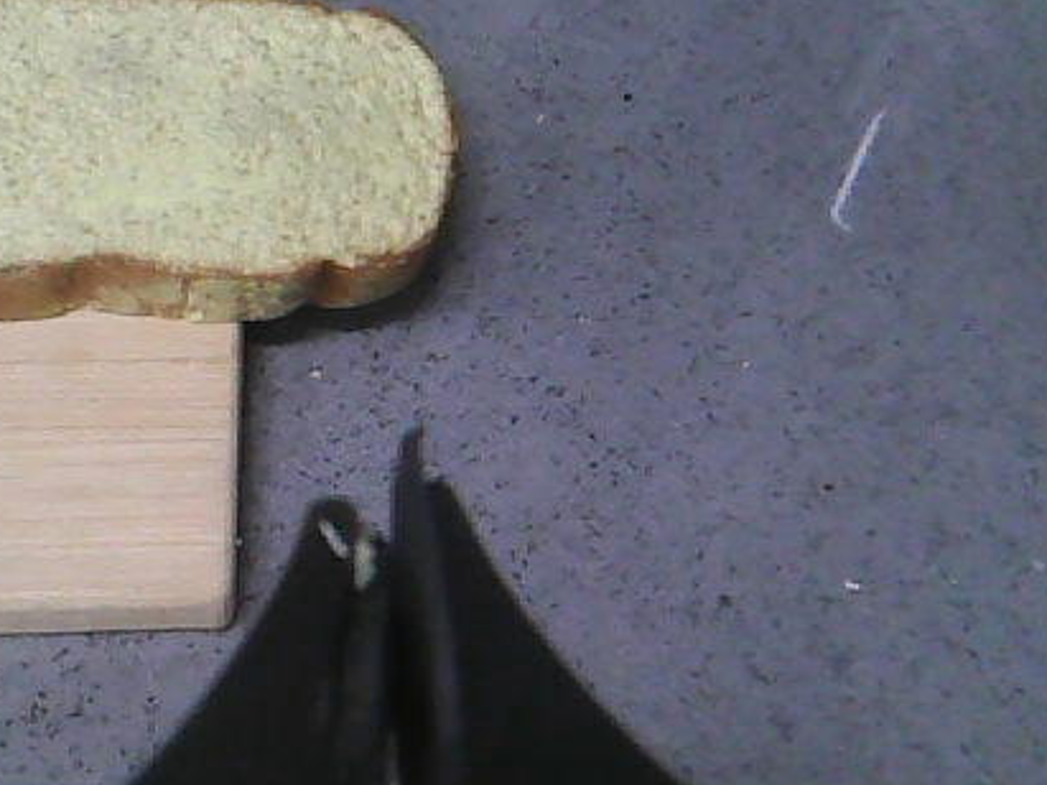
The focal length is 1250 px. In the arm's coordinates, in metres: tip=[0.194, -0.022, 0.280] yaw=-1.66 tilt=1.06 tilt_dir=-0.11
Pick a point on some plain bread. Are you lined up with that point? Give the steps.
Plain bread: pixel (184, 151)
Spot straight below the gripper: below the image
Gap right in the image ≈ -0.048 m
Gap up in the image ≈ 0.189 m
Image right, in the arm's axes = (cos(yaw), sin(yaw)) = (cos(-1.66), sin(-1.66)) = (-0.089, -0.996)
Image up, in the arm's axes = (-sin(yaw), cos(yaw)) = (0.996, -0.089)
Move = gap right · image right + gap up · image up = -0.048 · (-0.089, -0.996) + 0.189 · (0.996, -0.089) = (0.193, 0.031) m
Goal = tip + move = (0.194, -0.022) + (0.193, 0.031) = (0.387, 0.009) m
Distance to move = √(0.193² + 0.031²) = 0.195 m
Lined up (within 0.02 m)? 0.195 ≥ 0.02, so no
